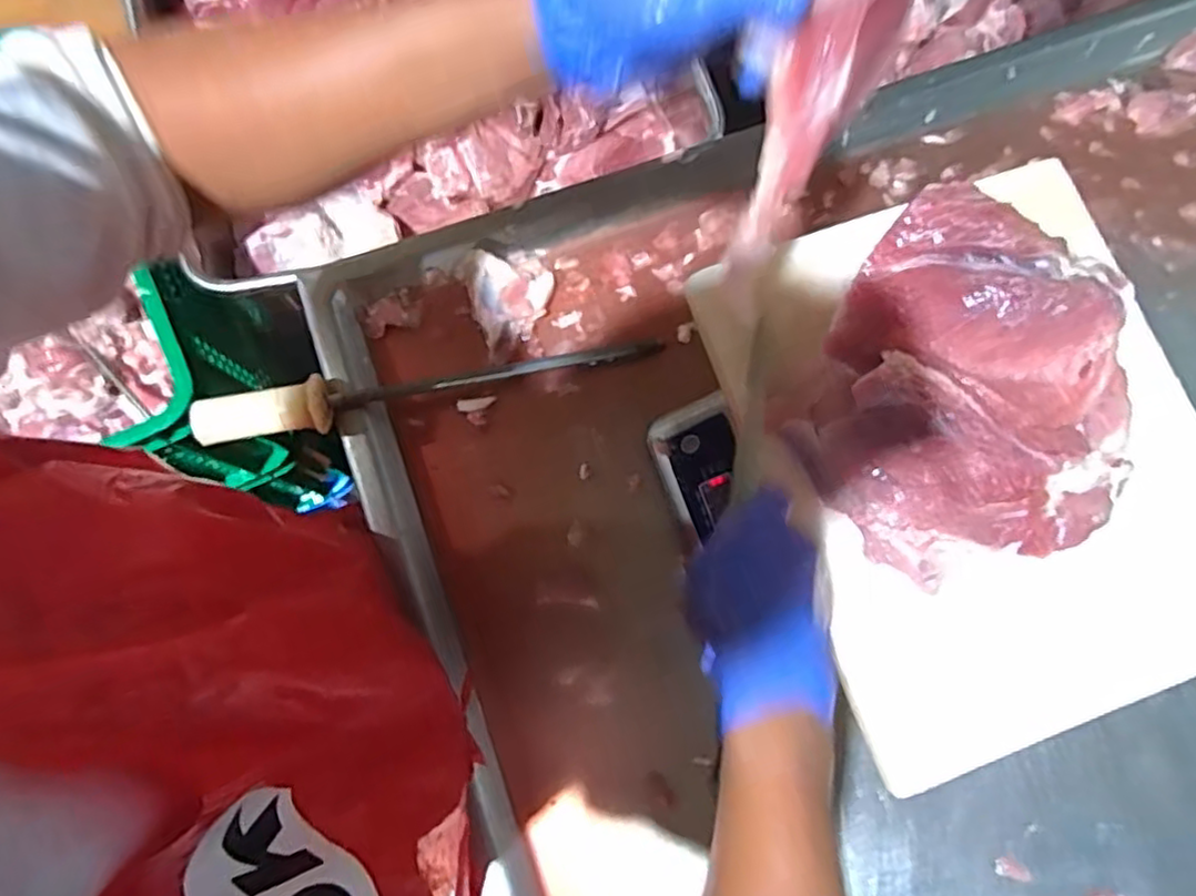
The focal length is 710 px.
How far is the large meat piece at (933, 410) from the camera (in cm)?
43.2
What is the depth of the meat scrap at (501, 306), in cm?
64.6
